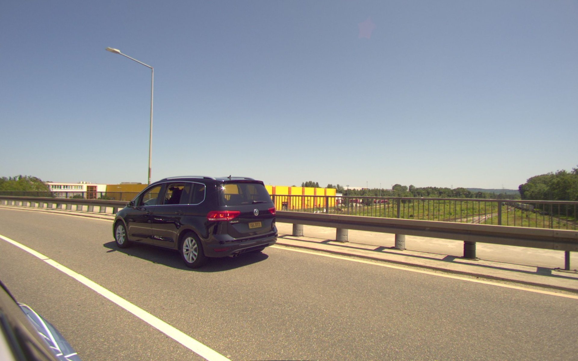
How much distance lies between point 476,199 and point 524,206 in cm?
97

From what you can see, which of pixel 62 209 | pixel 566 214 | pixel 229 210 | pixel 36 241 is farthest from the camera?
pixel 62 209

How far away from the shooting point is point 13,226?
11.3m

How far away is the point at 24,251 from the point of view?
6964mm

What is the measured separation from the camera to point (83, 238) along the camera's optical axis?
8.59m

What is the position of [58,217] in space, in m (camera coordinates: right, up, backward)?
(-10.98, -1.80, -14.60)

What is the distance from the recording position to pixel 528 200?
7017 mm

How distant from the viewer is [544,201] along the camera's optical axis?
680 centimetres

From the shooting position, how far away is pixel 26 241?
8284 mm

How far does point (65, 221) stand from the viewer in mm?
12898

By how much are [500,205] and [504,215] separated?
30 centimetres

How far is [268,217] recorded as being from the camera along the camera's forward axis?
15.7 ft

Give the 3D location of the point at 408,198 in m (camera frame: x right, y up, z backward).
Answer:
(3.60, -0.52, -8.71)

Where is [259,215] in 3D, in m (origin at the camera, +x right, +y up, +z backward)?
(-0.38, -0.53, -4.56)

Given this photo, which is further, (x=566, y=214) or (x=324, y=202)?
(x=324, y=202)

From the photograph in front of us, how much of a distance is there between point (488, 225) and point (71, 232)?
11382mm

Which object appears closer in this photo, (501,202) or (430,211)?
(501,202)

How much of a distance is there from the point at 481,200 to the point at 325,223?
4.08 m

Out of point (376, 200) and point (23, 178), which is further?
point (23, 178)

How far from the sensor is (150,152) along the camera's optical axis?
716 inches

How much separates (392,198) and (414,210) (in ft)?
2.38

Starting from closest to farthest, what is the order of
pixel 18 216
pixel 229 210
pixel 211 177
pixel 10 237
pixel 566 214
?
pixel 229 210 → pixel 211 177 → pixel 566 214 → pixel 10 237 → pixel 18 216

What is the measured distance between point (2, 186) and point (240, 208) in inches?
3049
